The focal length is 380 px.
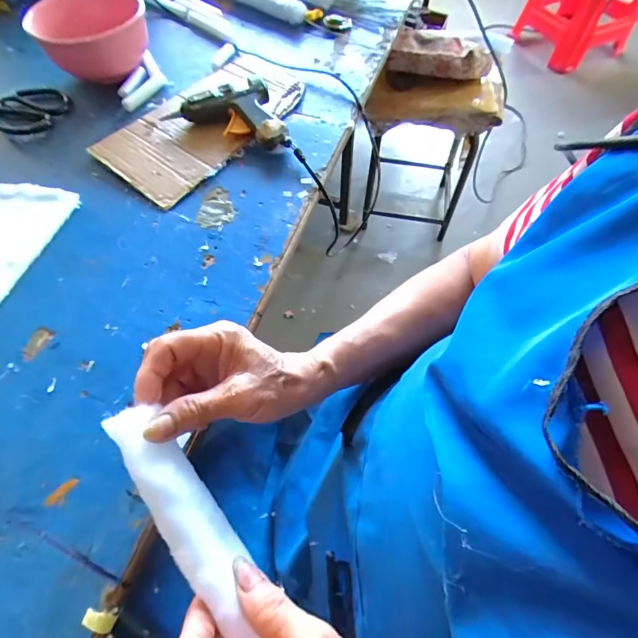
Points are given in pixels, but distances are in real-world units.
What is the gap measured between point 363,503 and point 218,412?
0.357 feet

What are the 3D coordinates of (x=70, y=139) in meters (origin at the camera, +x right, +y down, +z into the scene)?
(-0.326, -0.235, 0.472)

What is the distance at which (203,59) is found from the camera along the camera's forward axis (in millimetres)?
554

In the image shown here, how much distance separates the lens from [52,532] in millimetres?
266

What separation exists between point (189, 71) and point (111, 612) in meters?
0.650

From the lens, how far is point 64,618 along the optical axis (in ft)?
0.800

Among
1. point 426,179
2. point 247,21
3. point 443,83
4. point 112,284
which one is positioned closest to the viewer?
point 112,284

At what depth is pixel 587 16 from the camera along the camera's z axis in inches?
53.93

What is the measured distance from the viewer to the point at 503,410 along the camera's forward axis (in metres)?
0.147

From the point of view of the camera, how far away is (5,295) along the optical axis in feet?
1.158

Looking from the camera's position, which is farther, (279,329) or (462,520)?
(279,329)

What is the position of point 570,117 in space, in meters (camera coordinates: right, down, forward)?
(0.987, -0.795, 1.468)

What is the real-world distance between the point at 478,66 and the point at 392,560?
92.0 centimetres

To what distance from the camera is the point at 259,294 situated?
35.7 centimetres

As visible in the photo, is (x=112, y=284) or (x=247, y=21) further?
(x=247, y=21)

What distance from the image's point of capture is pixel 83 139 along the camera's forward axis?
0.470m

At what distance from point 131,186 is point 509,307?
0.416 metres

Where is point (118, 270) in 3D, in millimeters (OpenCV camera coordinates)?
(-204, -50, 374)

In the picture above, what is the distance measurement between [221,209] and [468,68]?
0.701 m

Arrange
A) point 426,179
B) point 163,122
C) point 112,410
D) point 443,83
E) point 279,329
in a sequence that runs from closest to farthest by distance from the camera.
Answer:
point 112,410
point 163,122
point 443,83
point 279,329
point 426,179

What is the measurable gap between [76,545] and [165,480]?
0.370 ft

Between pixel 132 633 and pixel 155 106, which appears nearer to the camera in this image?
pixel 132 633

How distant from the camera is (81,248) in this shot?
0.386 m
